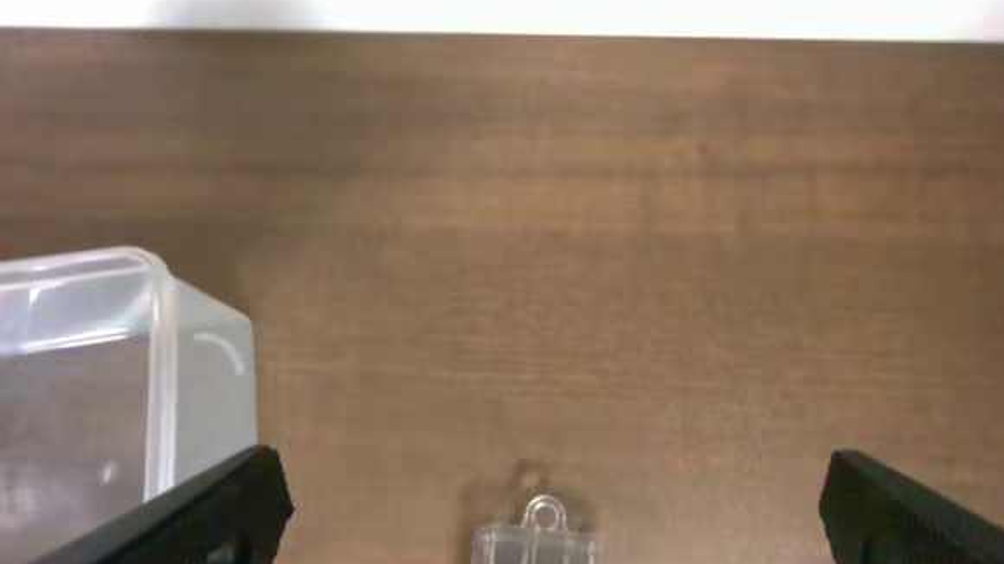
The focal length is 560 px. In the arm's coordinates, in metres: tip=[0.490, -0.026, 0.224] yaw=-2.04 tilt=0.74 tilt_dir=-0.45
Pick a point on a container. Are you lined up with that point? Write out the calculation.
Container: pixel (125, 350)
Where the gripper would land if it went straight down: (556, 457)
Offset right in the picture ≈ -0.266 m
Offset up in the picture ≈ 0.059 m
Picture right, in the arm's axes = (cos(yaw), sin(yaw)) = (cos(-2.04), sin(-2.04)) = (-0.452, -0.892)
Picture up, in the arm's axes = (-sin(yaw), cos(yaw)) = (0.892, -0.452)
Move = offset right · picture right + offset up · picture up = -0.266 · (-0.452, -0.892) + 0.059 · (0.892, -0.452) = (0.173, 0.211) m
Goal = tip + move = (0.490, -0.026) + (0.173, 0.211) = (0.663, 0.185) m
Distance to move = √(0.173² + 0.211²) = 0.273 m
Lined up (within 0.02 m)? 0.273 ≥ 0.02, so no
